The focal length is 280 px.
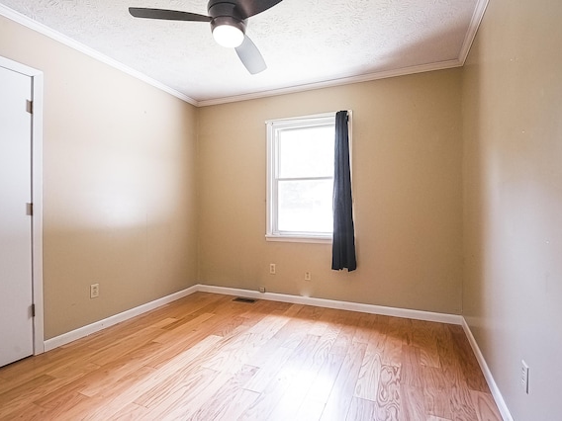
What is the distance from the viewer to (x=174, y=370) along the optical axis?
2.04 meters

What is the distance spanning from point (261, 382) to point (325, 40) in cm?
273

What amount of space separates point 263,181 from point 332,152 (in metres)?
0.94

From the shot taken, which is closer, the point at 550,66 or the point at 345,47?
the point at 550,66

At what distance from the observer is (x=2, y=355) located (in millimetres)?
2077

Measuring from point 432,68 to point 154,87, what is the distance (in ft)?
10.0

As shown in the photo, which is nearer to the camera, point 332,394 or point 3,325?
point 332,394

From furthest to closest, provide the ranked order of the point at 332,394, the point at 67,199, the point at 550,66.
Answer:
the point at 67,199, the point at 332,394, the point at 550,66

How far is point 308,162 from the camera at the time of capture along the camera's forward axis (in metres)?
3.42

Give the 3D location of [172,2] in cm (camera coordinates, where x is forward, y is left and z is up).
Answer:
(197, 75, 145)

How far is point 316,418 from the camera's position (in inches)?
60.7

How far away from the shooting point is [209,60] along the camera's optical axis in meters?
2.79

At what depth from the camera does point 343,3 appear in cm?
196

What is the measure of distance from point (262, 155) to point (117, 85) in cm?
169

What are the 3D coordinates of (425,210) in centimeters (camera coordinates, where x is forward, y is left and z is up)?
(282, -149, 0)

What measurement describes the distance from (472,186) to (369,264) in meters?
1.27

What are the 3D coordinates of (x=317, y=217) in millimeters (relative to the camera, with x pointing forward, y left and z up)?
(3377, -444, -89)

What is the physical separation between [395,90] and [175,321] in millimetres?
3365

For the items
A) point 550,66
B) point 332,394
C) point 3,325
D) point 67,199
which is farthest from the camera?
point 67,199

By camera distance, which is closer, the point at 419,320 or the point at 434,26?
the point at 434,26

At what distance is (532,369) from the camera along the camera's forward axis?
118cm

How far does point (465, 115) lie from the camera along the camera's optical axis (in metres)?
2.53

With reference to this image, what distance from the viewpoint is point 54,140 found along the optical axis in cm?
236
